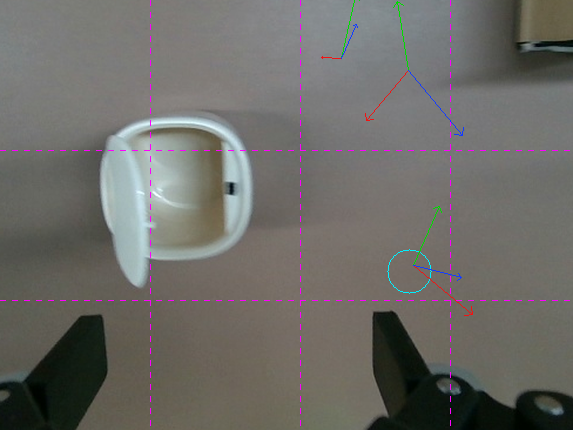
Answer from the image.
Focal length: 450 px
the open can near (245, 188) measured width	13.9cm.
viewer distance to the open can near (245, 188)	40.7cm.
